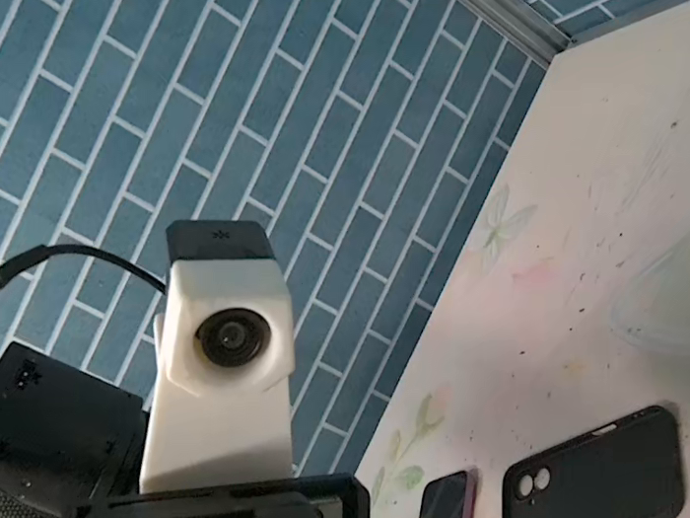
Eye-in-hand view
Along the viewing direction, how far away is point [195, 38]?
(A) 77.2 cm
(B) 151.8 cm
(A)
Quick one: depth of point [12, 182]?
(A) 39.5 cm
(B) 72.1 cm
(B)
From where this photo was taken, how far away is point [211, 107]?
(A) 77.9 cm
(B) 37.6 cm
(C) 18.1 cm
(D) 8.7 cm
(A)
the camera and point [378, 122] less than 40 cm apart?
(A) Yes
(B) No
(B)
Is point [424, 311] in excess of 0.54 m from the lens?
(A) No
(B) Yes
(B)
